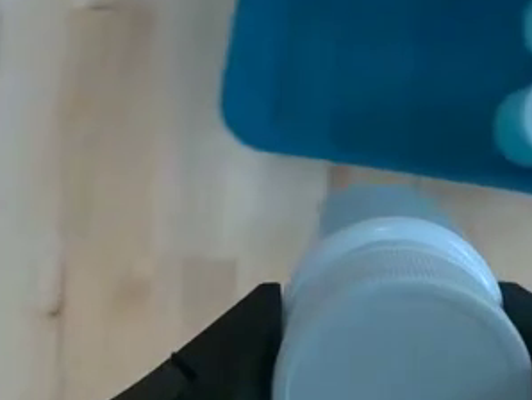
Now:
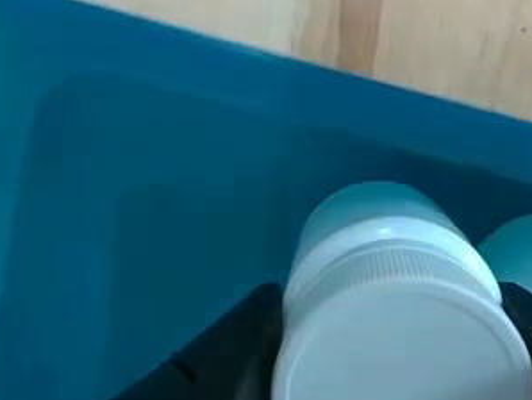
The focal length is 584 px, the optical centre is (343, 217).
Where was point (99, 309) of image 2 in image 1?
[329, 65]
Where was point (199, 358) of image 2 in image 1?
on the gripper
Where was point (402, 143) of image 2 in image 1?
out of view
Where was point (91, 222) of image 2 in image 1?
[324, 14]
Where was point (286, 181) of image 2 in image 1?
out of view
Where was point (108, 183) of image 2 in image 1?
out of view
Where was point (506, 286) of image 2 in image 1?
on the gripper
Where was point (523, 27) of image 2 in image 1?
out of view
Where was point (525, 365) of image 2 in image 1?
on the gripper
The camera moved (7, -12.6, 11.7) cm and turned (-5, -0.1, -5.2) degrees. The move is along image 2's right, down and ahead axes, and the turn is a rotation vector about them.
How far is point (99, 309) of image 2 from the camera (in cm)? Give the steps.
Same point in image 1: (329, 65)
Lens distortion: small
Without the rotation = (329, 65) rotated by (5, 0.1, 5.2) degrees = (346, 9)
Disparity in y = 9 - 309 = -300 px
Pixels from centre = 9 - 217 = -208 px
Depth = (focal length * move down - pixels from centre * move ahead) / disparity = (584 * (-12.6) - (-208) * 11.7) / (-300) = (-7358.4 - (-2433.6)) / (-300) = -4924.8 / (-300) = 16.4 cm
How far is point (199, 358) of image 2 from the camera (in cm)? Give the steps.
Same point in image 1: it moves with the camera, so can't triangulate
Estimated depth ~ 7.4 cm
